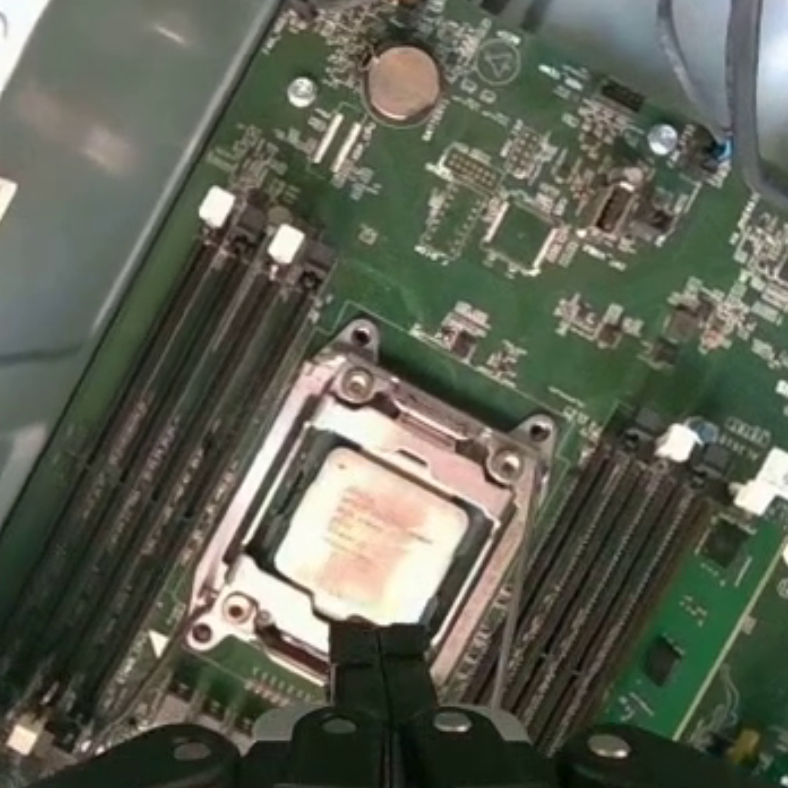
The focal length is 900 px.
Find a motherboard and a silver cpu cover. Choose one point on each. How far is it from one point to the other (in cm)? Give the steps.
Motherboard: at (467, 358), depth: about 25.0 cm
Silver cpu cover: at (381, 501), depth: about 24.2 cm
Difference in the image plane: about 4.5 cm
Depth difference = 25.0 - 24.2 = 0.8 cm
Straight-line distance = sqrt(difference in the image plane^2 + depth difference^2) = sqrt(4.5^2 + 0.8^2) = 4.6 cm
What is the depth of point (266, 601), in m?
0.243
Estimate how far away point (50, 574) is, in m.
0.250
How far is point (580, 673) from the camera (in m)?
0.246
